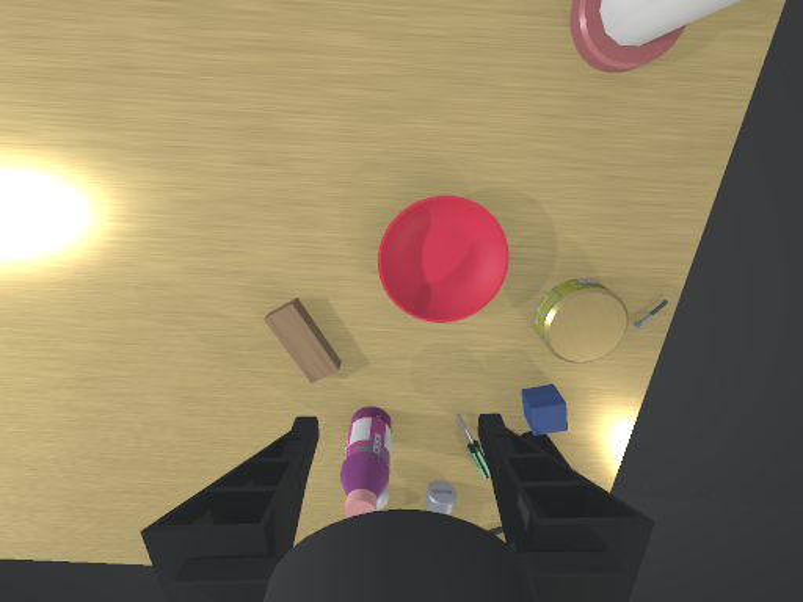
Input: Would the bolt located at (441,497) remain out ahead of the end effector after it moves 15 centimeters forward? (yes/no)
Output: Yes
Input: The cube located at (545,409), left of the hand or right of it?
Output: Right
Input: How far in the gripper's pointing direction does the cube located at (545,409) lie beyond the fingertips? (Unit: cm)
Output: Approximately 21.6 centimeters
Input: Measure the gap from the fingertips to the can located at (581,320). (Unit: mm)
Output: Approximately 290 millimeters
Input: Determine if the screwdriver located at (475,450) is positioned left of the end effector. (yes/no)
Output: No
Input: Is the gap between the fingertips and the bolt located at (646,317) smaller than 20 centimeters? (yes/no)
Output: No
